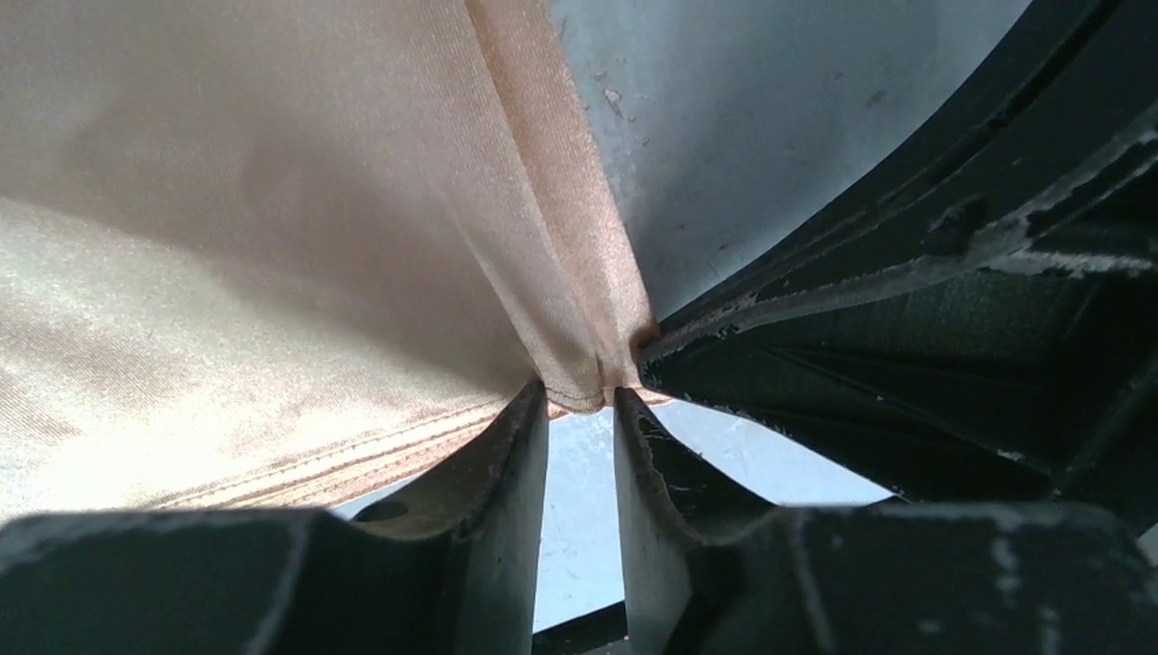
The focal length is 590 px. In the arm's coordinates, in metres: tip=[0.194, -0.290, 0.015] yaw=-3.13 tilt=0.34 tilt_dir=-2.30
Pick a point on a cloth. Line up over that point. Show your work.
Cloth: pixel (316, 251)
Spot straight below the gripper: (571, 388)
Gap right in the image ≈ -0.051 m
Gap up in the image ≈ 0.047 m
Image right, in the arm's axes = (cos(yaw), sin(yaw)) = (cos(-3.13), sin(-3.13)) = (-1.000, -0.012)
Image up, in the arm's axes = (-sin(yaw), cos(yaw)) = (0.012, -1.000)
Move = gap right × image right + gap up × image up = -0.051 × (-1.000, -0.012) + 0.047 × (0.012, -1.000) = (0.052, -0.046) m
New position = tip + move = (0.194, -0.290) + (0.052, -0.046) = (0.246, -0.336) m
Distance to move = √(0.052² + (-0.046)²) = 0.069 m
Lined up to begin with (within 0.02 m)? 0.069 ≥ 0.02, so no
